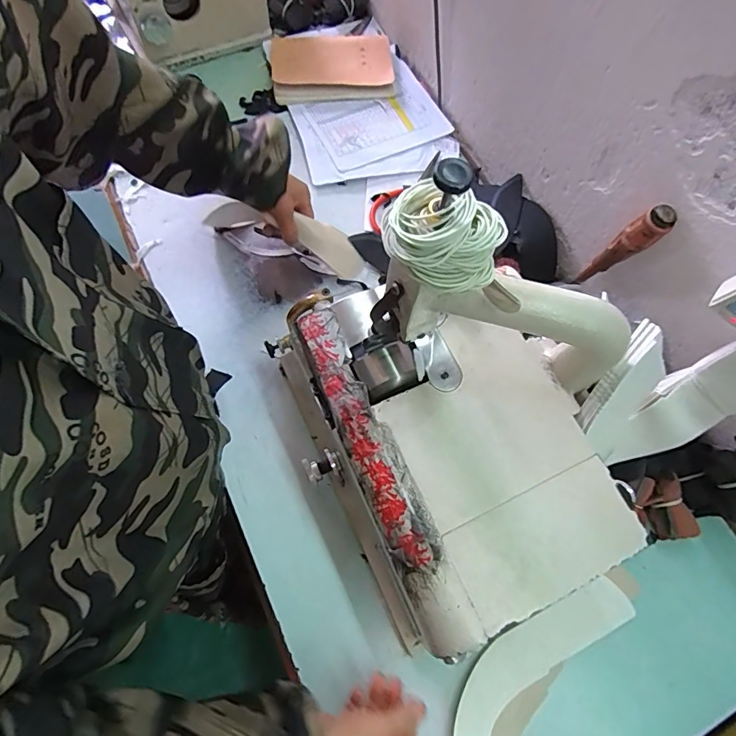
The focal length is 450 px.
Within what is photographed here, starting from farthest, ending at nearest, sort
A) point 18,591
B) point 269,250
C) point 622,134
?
1. point 269,250
2. point 622,134
3. point 18,591

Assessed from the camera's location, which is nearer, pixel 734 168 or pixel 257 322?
pixel 734 168

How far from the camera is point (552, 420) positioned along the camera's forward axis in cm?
45.0

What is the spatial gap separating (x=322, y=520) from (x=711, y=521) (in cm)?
47.7

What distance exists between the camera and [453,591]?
38.8 cm

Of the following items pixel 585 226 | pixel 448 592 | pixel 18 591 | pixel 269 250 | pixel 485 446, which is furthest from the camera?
pixel 269 250

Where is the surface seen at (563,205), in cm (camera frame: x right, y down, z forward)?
(26.2, -21.9, 61.0)

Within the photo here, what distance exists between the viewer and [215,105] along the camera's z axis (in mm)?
471

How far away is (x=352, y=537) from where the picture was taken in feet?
1.747

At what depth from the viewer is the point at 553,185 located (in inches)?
24.11

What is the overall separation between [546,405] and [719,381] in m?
0.178

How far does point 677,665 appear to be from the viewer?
1.644ft

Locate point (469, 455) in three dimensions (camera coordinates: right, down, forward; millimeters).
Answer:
(96, 83, 430)

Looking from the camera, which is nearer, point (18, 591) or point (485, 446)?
point (18, 591)

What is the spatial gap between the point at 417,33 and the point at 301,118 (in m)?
0.234

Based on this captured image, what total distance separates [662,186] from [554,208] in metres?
0.169

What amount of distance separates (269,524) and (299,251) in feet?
1.233

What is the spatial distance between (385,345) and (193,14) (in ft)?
2.232

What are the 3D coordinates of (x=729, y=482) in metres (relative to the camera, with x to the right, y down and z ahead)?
(0.398, 0.126, 0.498)

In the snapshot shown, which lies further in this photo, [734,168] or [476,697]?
[476,697]

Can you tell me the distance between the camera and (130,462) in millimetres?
310

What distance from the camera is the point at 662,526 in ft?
1.758

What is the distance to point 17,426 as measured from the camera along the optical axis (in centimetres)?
22.4
